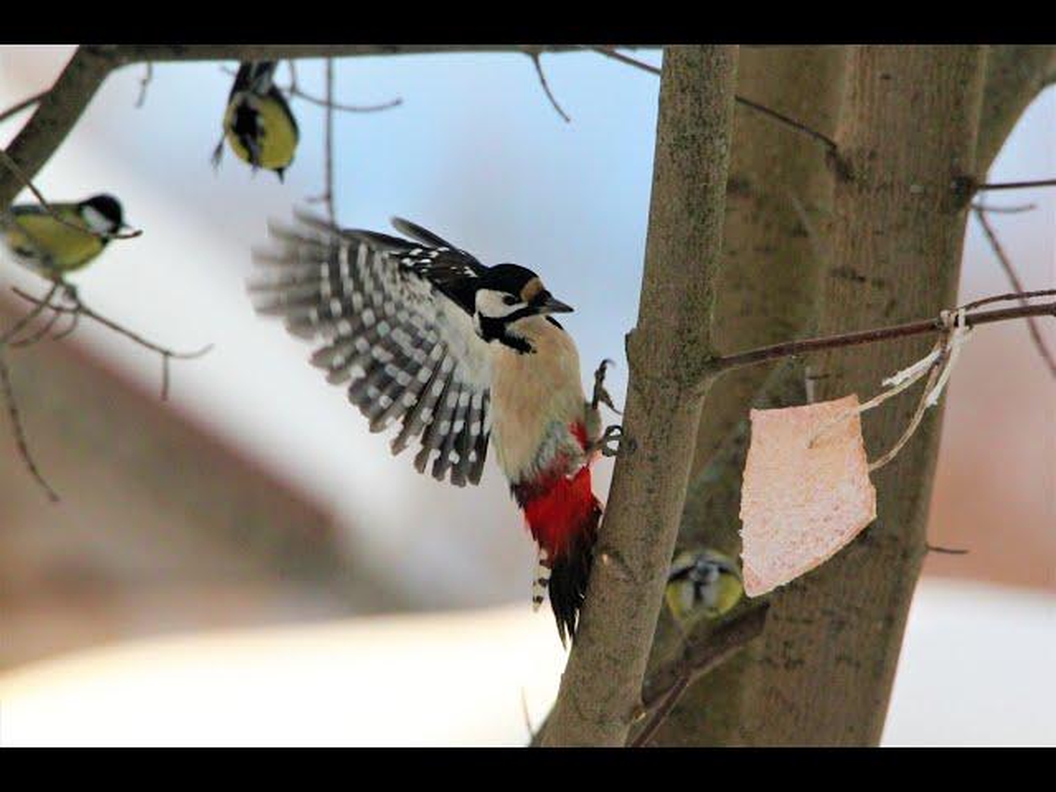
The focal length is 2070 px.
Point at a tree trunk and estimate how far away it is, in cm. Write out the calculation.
Position in the image: (657, 403)
Endpoints: (598, 744), (716, 47)
Size in the image = sqrt((716 - 598)**2 + (744 - 47)**2) = 707 px
True size ~ 41.9 cm
Depth = focal length * true size / size in the image = 2070 * 41.9 / 707 = 122.7 cm
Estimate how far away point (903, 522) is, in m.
1.512
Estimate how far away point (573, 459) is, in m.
1.364
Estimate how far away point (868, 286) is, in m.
1.495
